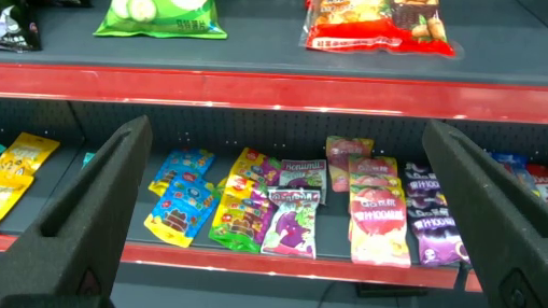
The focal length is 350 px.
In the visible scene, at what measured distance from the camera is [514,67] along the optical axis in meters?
0.41

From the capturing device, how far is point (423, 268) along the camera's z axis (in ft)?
2.22

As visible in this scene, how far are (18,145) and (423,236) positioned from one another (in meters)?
0.95

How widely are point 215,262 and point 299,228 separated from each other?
6.93 inches

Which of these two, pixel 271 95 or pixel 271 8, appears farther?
pixel 271 8

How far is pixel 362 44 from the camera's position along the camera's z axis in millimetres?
427

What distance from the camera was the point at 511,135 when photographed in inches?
32.20

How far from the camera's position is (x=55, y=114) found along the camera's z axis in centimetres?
83.2

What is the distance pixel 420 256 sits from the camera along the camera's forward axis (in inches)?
26.89

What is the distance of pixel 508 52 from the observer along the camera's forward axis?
437mm

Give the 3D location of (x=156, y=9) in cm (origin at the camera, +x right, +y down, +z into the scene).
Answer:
(-14.3, -17.6, 41.9)

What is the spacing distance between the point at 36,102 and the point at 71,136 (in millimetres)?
110

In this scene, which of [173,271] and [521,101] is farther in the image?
[173,271]

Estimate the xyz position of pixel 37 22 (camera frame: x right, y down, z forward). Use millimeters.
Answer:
(-331, -185, 475)

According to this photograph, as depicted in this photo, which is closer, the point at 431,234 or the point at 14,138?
the point at 431,234

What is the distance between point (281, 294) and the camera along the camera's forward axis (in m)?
0.99

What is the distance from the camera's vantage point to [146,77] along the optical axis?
39.6 cm

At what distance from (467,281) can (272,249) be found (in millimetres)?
376

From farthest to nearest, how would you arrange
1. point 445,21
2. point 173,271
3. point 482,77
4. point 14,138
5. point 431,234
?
point 173,271, point 14,138, point 431,234, point 445,21, point 482,77

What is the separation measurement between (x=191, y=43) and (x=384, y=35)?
0.24m

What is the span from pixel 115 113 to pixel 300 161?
0.46 meters

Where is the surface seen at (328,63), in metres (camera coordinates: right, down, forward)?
(0.063, -0.104, 0.401)

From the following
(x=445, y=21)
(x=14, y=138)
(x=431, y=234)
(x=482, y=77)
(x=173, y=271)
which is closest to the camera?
(x=482, y=77)
